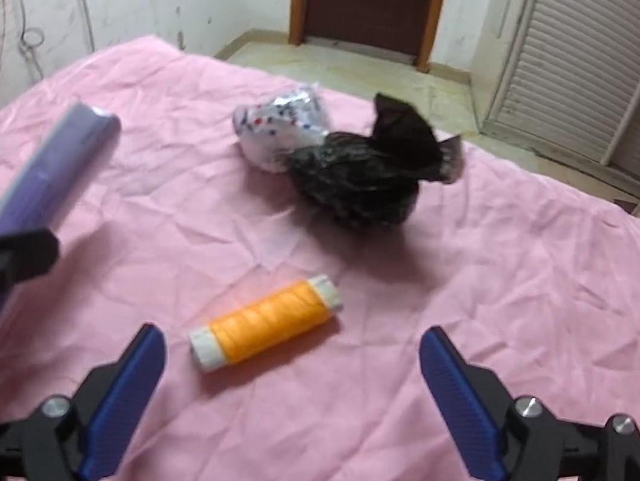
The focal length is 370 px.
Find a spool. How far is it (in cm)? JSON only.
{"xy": [236, 337], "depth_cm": 12.4}
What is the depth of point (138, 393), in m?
0.091
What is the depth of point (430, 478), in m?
0.101
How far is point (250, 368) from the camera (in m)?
0.129
